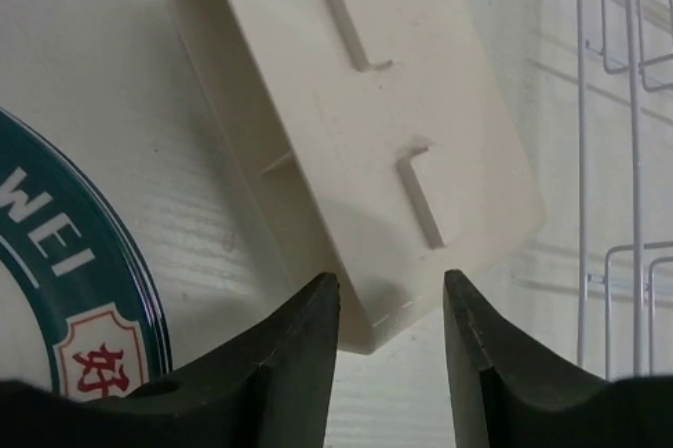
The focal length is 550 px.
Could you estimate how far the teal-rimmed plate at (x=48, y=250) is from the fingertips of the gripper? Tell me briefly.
roughly 8.6cm
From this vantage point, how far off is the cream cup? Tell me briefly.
Looks like 16.1cm.
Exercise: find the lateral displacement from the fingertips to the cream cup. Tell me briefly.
0.7cm left to line up with the cream cup.
